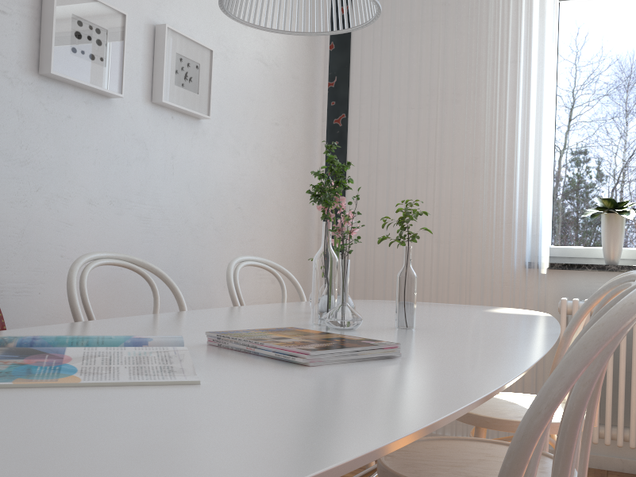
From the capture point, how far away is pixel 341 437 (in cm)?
61

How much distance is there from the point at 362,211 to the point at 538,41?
117 cm

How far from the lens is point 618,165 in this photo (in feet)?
11.3

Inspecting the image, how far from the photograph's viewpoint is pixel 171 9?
101 inches

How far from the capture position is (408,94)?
3.54 meters

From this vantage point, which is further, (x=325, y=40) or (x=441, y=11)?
(x=325, y=40)

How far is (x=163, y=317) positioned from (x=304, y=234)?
205cm

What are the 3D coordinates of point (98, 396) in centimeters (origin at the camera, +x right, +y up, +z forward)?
(-23, -17, 75)

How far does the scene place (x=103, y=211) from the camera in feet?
7.40

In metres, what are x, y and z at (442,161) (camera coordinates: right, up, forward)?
(0.61, 0.38, 3.46)

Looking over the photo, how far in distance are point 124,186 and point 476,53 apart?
6.35ft

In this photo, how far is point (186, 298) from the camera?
8.83 feet

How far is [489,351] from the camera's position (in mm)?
1230

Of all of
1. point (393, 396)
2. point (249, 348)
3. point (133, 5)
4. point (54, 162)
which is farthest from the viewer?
point (133, 5)

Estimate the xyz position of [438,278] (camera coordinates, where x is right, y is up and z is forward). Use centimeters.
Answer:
(59, -20, 345)

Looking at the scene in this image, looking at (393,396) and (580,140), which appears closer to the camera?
(393,396)

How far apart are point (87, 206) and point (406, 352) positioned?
1.36 m

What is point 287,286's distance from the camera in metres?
3.48

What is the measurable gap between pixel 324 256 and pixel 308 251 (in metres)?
2.14

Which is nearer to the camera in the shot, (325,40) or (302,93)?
(302,93)

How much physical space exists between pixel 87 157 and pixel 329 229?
3.32ft

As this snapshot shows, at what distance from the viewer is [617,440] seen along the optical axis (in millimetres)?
2976

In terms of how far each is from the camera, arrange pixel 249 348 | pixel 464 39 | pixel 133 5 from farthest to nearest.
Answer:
pixel 464 39
pixel 133 5
pixel 249 348
